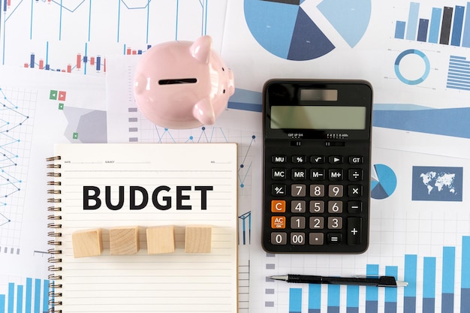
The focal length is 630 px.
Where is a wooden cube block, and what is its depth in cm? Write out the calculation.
Pixel: (87, 243)
Endpoints: (73, 248), (101, 238)
Size in pixels = sqrt((101 - 73)**2 + (248 - 238)**2) = 30 px
Real size ~ 2.9 cm
Distance from the camera = focal length * real size / size in pixels = 630 * 2.9 / 30 = 60.9 cm
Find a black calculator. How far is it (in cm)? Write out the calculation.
Pixel: (316, 165)
Endpoints: (314, 252), (317, 81)
Size in pixels = sqrt((317 - 314)**2 + (252 - 81)**2) = 171 px
Real size ~ 17.4 cm
Distance from the camera = focal length * real size / size in pixels = 630 * 17.4 / 171 = 64.1 cm
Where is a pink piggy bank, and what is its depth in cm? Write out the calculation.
Pixel: (182, 84)
Endpoints: (134, 88), (233, 79)
Size in pixels = sqrt((233 - 134)**2 + (88 - 79)**2) = 99 px
Real size ~ 9.1 cm
Distance from the camera = focal length * real size / size in pixels = 630 * 9.1 / 99 = 57.9 cm
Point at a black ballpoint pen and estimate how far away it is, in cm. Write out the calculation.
Pixel: (342, 280)
Endpoints: (269, 277), (407, 283)
Size in pixels = sqrt((407 - 269)**2 + (283 - 277)**2) = 138 px
Real size ~ 14.3 cm
Distance from the camera = focal length * real size / size in pixels = 630 * 14.3 / 138 = 65.3 cm
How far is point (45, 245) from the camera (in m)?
0.655
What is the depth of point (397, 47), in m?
0.653
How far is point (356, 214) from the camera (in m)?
0.640
